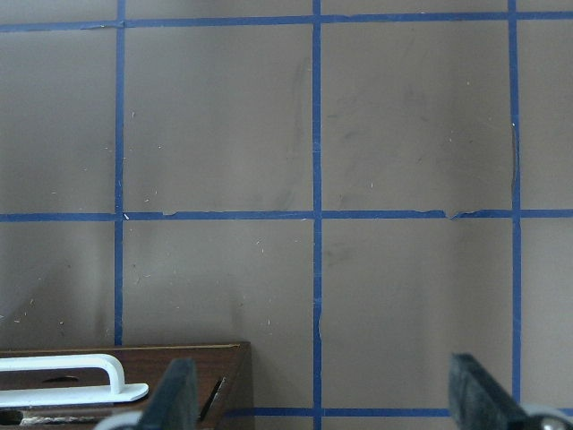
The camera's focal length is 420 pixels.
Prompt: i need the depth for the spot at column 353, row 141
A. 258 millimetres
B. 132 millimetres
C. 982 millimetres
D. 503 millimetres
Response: D. 503 millimetres

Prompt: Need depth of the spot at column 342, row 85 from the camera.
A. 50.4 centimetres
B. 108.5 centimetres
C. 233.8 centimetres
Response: A. 50.4 centimetres

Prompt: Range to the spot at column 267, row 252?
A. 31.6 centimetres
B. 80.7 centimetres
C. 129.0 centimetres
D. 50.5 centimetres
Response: D. 50.5 centimetres

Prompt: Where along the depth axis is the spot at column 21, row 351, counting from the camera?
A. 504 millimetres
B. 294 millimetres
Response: A. 504 millimetres

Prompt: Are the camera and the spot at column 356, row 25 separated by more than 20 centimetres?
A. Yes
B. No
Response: A. Yes

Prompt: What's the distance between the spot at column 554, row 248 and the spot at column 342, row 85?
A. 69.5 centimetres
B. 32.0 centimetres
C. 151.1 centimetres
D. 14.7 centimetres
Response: B. 32.0 centimetres

